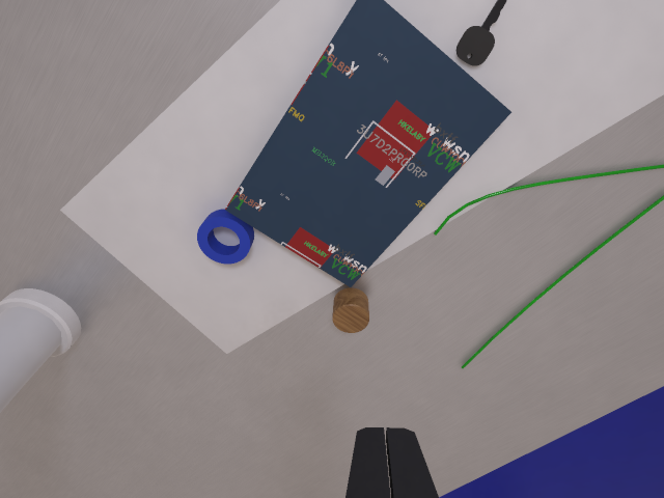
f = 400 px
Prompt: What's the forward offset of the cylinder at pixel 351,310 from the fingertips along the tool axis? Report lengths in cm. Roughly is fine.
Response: approximately 25 centimeters

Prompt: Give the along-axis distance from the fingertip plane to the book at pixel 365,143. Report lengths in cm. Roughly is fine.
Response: approximately 26 centimeters

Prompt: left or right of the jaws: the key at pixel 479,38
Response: right

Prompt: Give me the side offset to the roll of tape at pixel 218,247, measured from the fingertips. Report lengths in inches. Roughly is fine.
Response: left by 6 inches

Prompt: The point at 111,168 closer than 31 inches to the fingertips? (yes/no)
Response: yes

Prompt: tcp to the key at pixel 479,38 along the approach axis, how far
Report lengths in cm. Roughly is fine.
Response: approximately 27 centimeters

